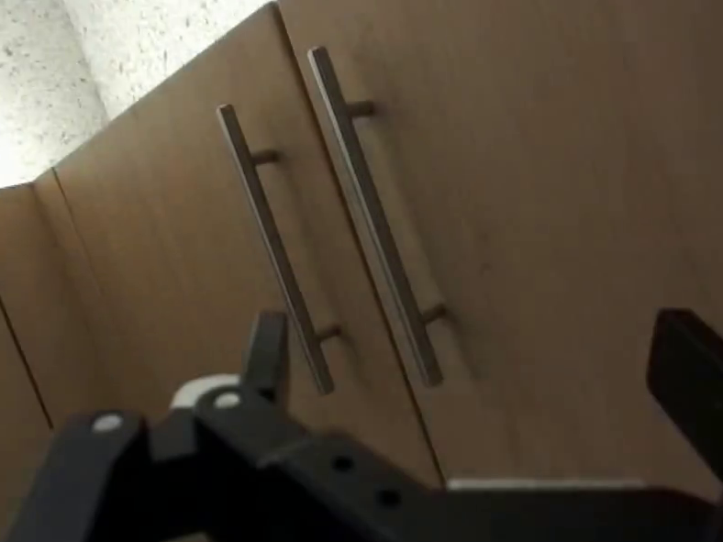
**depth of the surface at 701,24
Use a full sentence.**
The photo places the surface at 701,24 at a depth of 27.9 cm.

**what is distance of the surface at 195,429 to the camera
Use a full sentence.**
By my estimate, the surface at 195,429 is 11.1 cm from the camera.

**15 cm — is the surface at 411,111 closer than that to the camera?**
No.

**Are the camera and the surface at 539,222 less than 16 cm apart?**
No.

